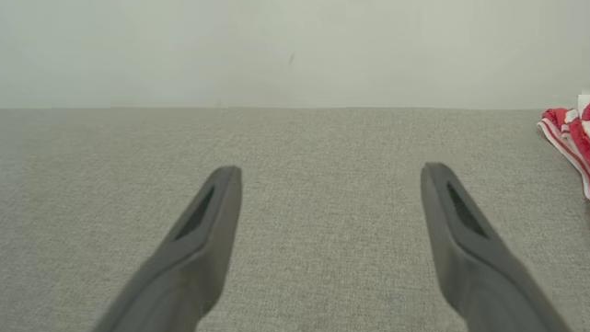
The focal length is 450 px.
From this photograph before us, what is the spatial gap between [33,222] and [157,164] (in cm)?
9.5

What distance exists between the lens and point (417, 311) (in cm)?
22.5

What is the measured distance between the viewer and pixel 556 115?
1.194ft

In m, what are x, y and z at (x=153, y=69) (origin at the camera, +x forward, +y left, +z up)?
(0.693, 0.207, 0.144)

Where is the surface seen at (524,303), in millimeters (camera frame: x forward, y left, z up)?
(70, -38, -23)

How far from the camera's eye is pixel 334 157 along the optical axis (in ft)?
1.19

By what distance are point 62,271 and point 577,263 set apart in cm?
29.9

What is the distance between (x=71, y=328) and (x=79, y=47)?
0.56 meters

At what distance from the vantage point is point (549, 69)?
1.844ft

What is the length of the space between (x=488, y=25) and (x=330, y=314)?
0.47 metres

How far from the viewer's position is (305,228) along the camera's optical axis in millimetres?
287

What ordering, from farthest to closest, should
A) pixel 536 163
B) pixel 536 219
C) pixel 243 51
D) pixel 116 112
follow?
1. pixel 243 51
2. pixel 116 112
3. pixel 536 163
4. pixel 536 219

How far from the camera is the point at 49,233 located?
0.31m

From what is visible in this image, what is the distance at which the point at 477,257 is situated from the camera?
0.08 m

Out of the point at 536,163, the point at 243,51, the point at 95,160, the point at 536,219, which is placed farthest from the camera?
the point at 243,51

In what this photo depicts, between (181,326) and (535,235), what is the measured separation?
0.25 meters

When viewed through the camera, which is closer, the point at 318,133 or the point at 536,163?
the point at 536,163

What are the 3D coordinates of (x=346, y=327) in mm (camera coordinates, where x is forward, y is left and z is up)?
(223, -26, -81)

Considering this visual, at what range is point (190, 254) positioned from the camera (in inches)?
3.29

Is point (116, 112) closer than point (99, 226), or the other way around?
point (99, 226)

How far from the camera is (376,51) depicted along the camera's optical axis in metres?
0.60

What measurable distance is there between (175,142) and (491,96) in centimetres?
42.6

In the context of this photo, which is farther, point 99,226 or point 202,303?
point 99,226
